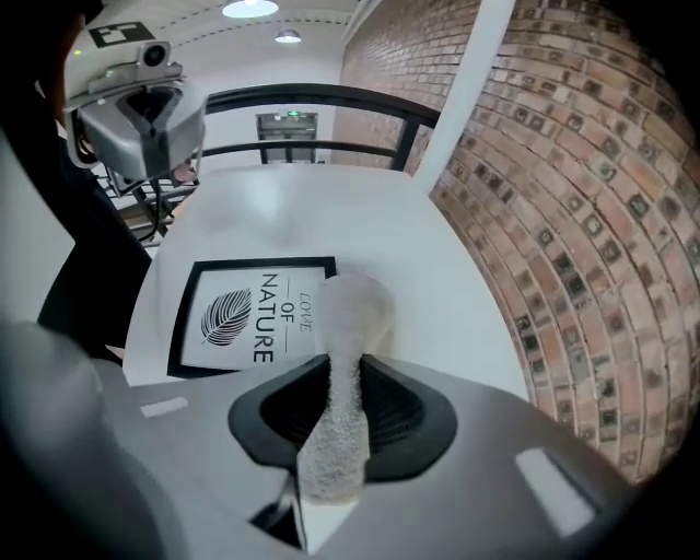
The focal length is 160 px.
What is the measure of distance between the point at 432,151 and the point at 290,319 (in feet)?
2.254

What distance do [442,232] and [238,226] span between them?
0.397 metres

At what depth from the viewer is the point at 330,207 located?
30.7 centimetres

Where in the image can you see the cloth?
(352, 307)

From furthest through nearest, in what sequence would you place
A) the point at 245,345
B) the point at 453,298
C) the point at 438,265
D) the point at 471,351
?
the point at 438,265 > the point at 453,298 > the point at 471,351 > the point at 245,345

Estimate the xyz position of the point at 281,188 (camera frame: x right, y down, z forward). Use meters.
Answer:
(-0.150, -0.192, 0.326)

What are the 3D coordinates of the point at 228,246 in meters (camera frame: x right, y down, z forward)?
(-0.188, -0.045, 0.221)

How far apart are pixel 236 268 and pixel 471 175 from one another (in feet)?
2.509

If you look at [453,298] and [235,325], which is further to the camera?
[453,298]

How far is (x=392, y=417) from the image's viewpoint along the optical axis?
0.221 feet

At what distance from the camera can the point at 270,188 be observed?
1.055ft

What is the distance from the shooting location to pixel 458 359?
17.9 cm

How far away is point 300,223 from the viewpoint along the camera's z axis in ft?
0.883

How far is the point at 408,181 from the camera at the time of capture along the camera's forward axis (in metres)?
0.446

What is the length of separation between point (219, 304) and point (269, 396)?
0.176m

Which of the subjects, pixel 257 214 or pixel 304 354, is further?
pixel 257 214

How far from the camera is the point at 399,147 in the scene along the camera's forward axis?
24.30 inches

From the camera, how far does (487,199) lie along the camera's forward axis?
0.436 m
